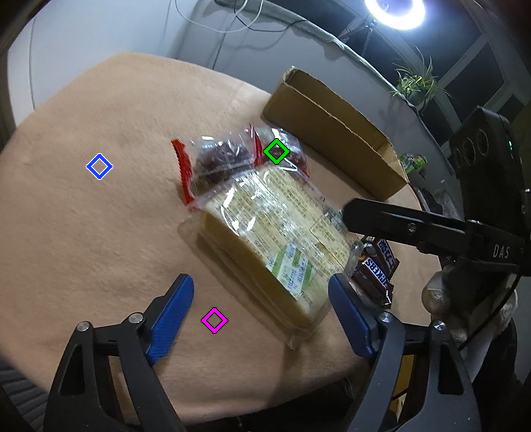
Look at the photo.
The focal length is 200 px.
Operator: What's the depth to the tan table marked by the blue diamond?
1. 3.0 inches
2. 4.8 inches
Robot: 2
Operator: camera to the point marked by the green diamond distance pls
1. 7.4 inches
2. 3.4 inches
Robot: 1
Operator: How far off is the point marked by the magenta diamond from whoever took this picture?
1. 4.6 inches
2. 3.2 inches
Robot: 1
